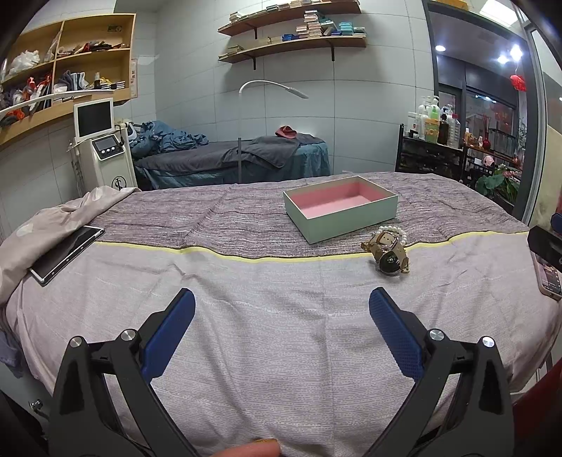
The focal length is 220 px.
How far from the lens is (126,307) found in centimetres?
22.8

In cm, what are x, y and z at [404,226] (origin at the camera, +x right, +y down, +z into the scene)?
(23.9, -0.1, 36.8)

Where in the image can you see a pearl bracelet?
[394, 230]

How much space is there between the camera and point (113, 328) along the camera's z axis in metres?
0.192

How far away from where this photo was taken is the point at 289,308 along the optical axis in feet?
0.778

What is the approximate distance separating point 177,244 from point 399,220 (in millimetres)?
435

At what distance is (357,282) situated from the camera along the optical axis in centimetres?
26.6

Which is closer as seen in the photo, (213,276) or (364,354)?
(364,354)

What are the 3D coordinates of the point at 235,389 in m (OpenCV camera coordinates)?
(-0.041, 0.147, 0.153)

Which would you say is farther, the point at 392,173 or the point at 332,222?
the point at 392,173

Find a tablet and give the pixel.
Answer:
(67, 253)

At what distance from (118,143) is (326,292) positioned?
159.0cm

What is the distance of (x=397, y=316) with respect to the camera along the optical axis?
7.8 cm

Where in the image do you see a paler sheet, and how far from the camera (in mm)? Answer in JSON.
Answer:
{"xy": [281, 352], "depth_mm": 189}

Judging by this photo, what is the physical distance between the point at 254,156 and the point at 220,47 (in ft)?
4.951

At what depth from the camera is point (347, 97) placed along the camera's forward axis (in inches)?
50.72

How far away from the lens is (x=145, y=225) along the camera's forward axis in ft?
1.463

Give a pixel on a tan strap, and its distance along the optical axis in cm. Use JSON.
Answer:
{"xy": [401, 253], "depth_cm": 24.5}

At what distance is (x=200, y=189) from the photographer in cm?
66.8

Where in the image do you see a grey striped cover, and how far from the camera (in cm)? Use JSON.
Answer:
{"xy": [246, 218], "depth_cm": 46.7}

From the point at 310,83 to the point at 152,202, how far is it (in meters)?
1.405

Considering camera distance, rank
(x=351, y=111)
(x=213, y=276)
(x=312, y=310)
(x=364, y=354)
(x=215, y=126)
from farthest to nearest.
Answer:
(x=215, y=126), (x=351, y=111), (x=213, y=276), (x=312, y=310), (x=364, y=354)
